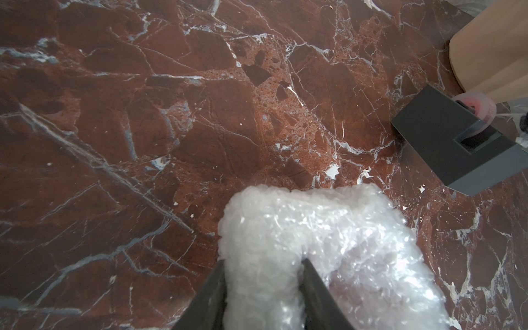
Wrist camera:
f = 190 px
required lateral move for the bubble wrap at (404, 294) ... right
